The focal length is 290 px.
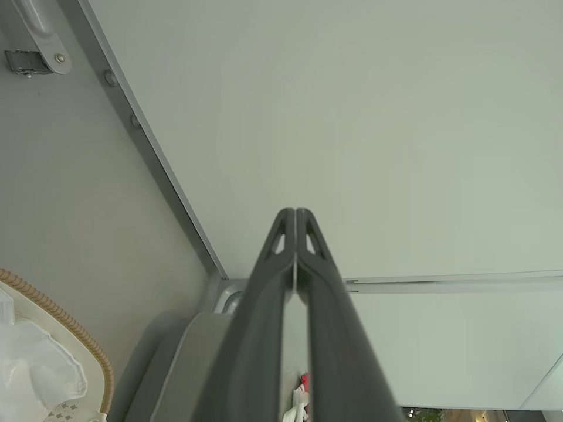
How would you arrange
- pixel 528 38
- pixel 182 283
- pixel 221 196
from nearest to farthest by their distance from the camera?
pixel 528 38
pixel 221 196
pixel 182 283

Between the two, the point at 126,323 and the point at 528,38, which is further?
the point at 126,323

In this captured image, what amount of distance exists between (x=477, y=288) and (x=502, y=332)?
0.269m

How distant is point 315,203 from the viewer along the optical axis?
2.294 ft

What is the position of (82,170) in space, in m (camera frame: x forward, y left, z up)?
(0.552, 0.390, 0.080)

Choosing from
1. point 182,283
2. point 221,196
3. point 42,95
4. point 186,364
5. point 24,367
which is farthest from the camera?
point 182,283

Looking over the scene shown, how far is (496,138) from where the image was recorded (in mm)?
529

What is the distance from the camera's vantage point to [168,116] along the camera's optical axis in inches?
24.18

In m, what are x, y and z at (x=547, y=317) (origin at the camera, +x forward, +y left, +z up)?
(0.840, -0.827, -0.335)

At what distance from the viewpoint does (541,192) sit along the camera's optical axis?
0.583 m

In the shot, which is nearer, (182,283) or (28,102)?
(28,102)

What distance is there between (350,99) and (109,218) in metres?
0.556

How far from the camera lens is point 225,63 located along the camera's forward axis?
52.5 cm

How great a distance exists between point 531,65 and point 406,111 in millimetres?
206

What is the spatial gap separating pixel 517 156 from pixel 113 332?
0.902 m

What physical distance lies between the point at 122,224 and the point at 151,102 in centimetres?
27.6

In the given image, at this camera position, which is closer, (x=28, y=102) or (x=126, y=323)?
(x=28, y=102)

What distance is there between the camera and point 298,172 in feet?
2.145

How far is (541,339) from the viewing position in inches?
35.88

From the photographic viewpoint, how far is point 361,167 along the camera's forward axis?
2.041ft

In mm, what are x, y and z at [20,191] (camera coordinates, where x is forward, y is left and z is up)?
(443, 416, 30)

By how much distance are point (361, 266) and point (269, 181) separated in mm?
375

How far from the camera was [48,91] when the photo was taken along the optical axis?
49.2 cm
